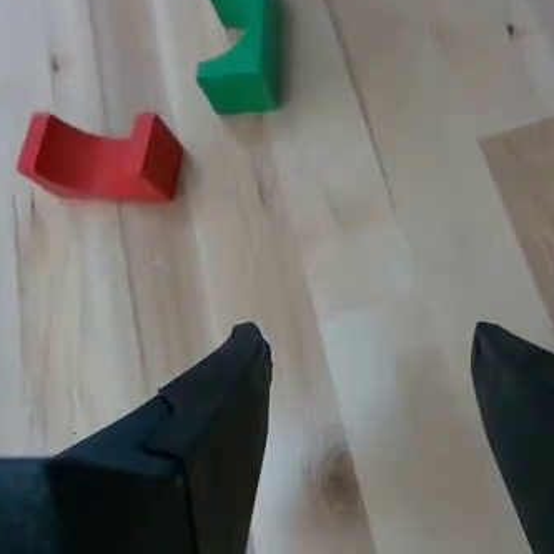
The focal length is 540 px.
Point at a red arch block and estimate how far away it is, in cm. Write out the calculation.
Location: (85, 165)
Edges: (20, 157), (182, 157)
Apparent span = 182 - 20 = 162 px
Actual span: about 6.8 cm
Distance from the camera = focal length * actual span / apparent span = 540 * 6.8 / 162 = 22.7 cm
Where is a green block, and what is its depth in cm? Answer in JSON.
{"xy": [240, 82], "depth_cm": 23.1}
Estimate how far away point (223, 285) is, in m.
0.23
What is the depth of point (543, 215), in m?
0.22
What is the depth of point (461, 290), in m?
0.21
